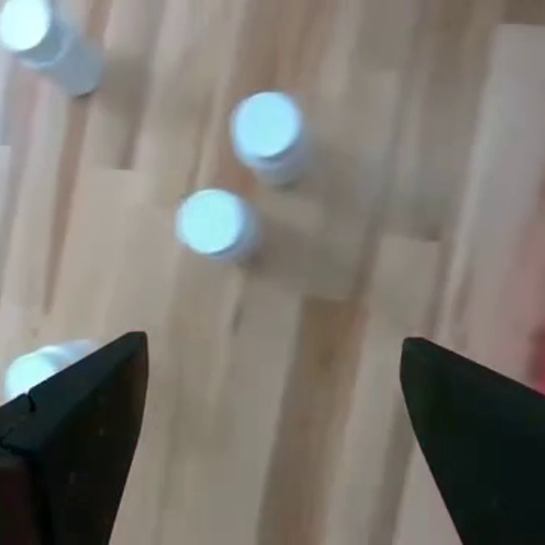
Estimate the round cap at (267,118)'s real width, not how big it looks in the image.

I'd say 0.038 m.

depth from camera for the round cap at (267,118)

About 0.264 m.

